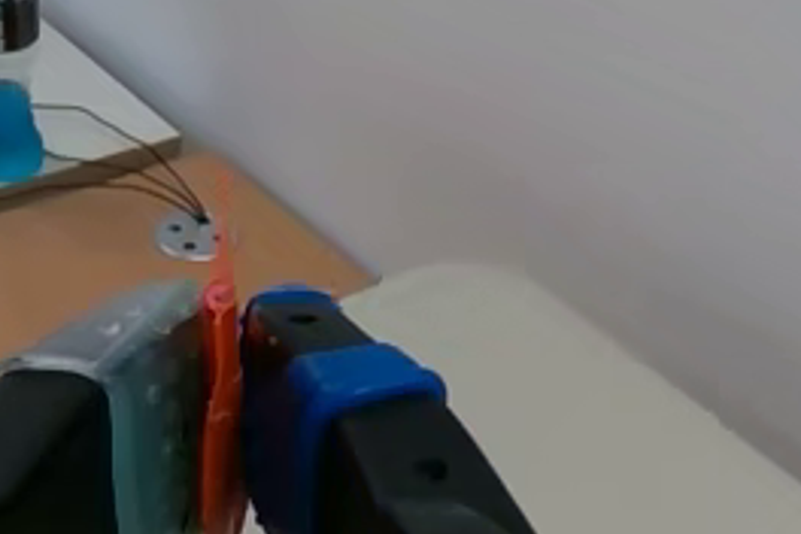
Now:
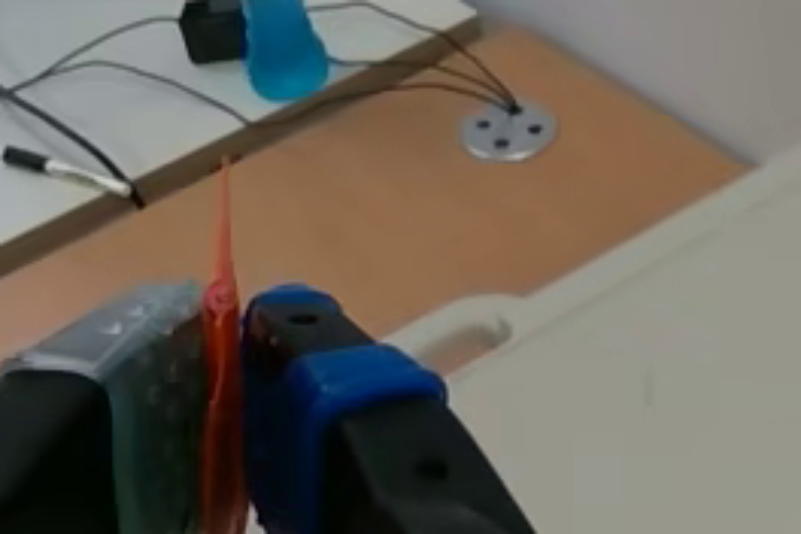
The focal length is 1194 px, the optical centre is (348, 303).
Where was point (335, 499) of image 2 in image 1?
on the gripper
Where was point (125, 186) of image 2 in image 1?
out of view
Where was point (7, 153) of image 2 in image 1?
out of view
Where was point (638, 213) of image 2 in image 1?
hidden
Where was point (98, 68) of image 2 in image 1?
out of view
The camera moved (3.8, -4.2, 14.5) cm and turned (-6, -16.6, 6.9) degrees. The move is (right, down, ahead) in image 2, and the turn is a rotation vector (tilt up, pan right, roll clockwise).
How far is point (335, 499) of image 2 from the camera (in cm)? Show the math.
Same point in image 1: it moves with the camera, so can't triangulate
Estimated depth ~ 10.1 cm
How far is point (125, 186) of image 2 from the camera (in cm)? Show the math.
Same point in image 1: out of view, so can't triangulate
Estimated depth ~ 94.9 cm
